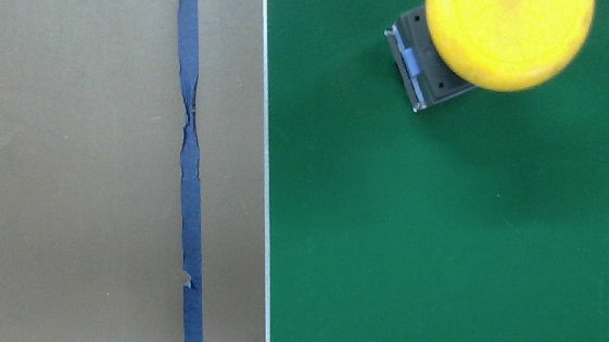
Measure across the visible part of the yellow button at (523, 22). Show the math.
True size ≈ 4.0 cm
Opposite edges: (428, 22), (591, 22)
Size in pixels = 591 - 428 = 163 px
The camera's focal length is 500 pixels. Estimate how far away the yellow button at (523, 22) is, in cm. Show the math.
Distance = focal length × true size / size in pixels = 500 × 4.0 / 163 = 12.3 cm
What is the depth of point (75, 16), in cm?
24.8
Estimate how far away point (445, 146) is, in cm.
18.9
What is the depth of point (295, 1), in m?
0.179
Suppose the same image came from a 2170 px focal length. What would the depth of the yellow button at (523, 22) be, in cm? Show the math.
Distance = focal length × true size / size in pixels = 2170 × 4.0 / 163 = 53.3 cm
